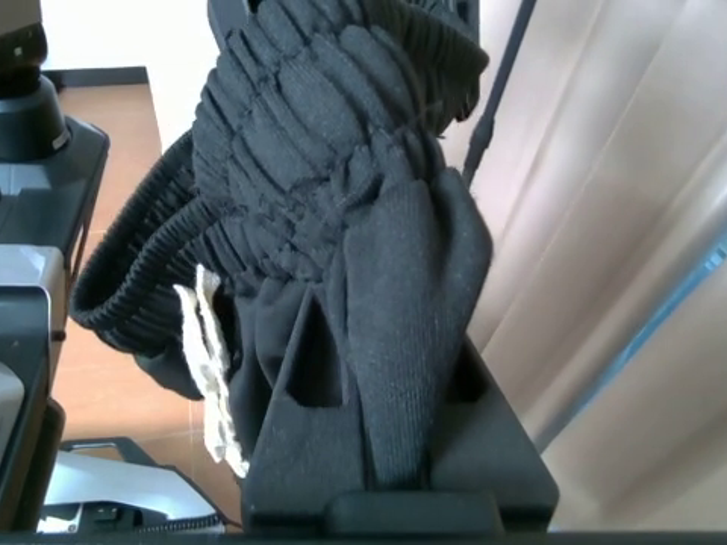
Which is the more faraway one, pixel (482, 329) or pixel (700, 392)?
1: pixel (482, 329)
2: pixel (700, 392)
1
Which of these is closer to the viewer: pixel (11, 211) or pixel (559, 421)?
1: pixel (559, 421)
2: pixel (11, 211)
2
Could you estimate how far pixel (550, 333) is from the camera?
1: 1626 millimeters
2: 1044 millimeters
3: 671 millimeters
2
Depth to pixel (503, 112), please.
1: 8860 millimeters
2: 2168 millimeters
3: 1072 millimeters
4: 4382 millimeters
3
